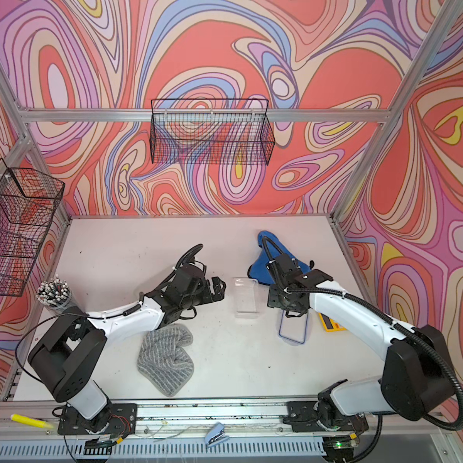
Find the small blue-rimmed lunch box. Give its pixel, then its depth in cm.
(291, 339), 88.2 cm
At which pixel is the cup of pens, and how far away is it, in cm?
(58, 294), 78.1 cm
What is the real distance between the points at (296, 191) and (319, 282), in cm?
66.1
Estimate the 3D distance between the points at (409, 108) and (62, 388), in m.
1.150
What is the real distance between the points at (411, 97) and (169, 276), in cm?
90.2
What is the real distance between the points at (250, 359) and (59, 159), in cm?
94.8
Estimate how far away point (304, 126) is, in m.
0.971
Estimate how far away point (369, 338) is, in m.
0.487
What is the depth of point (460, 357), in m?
0.693
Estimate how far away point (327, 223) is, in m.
1.211
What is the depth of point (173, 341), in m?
0.845
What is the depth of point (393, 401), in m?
0.460
